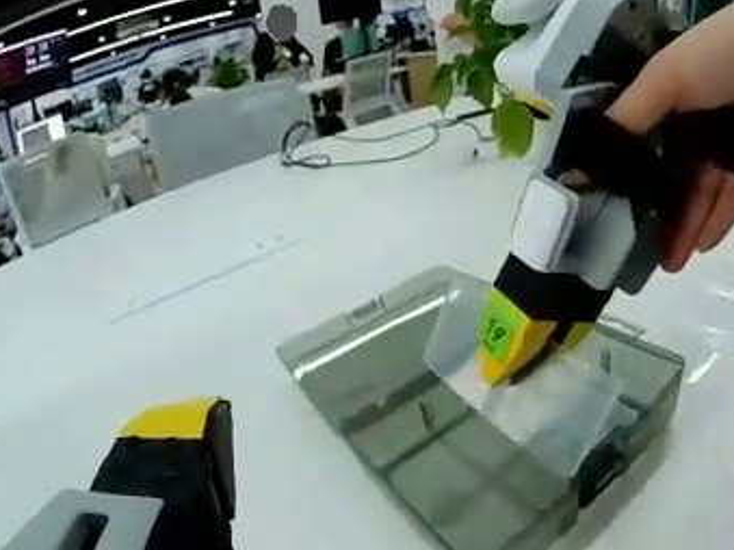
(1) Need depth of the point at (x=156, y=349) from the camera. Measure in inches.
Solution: about 17.5in
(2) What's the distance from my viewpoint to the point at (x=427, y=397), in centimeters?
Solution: about 27.1cm
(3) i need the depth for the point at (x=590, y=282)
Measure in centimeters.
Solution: about 15.5cm
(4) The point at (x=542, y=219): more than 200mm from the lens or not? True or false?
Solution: false
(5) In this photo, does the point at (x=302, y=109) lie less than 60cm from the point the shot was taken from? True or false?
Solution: false
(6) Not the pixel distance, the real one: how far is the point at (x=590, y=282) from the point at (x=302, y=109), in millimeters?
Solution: about 1215mm
